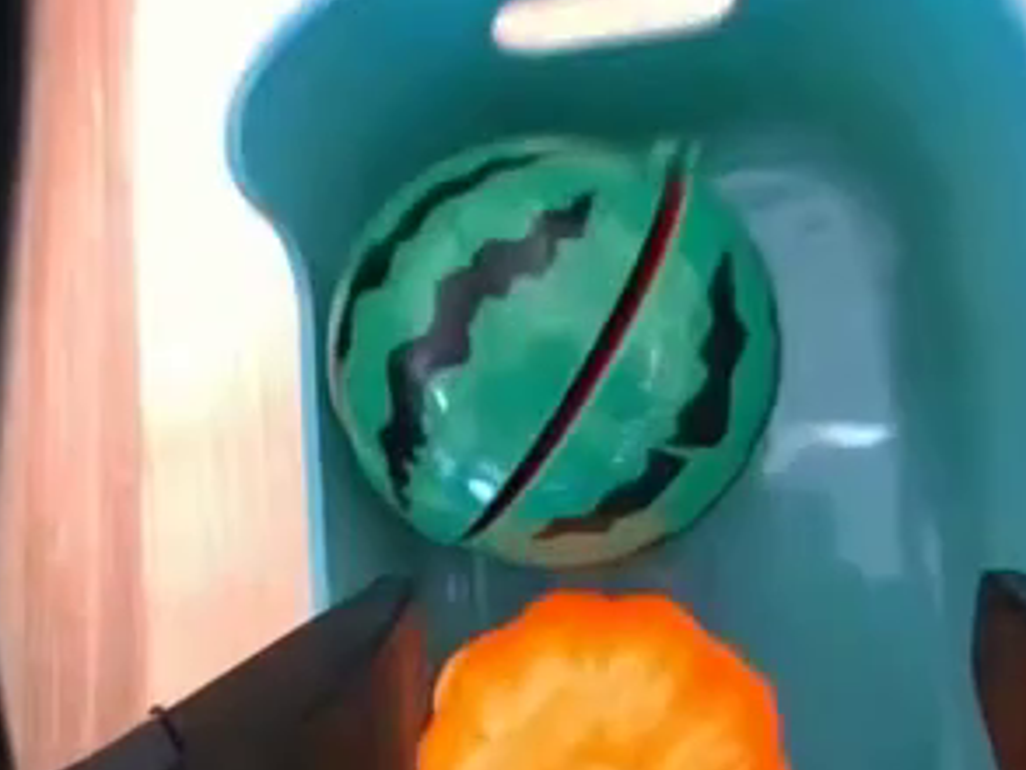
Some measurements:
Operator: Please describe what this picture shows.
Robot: A round green object with dark jagged stripes rests in a teal plastic bin, with a scalloped orange object near it and dark gripper fingers at the lower edges of the view.
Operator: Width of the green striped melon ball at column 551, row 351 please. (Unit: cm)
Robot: Approx. 5.7 cm.
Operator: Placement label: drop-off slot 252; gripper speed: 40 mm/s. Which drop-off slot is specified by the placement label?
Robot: The placement label specifies drop-off slot 252.
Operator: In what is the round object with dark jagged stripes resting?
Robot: In a teal plastic bin.
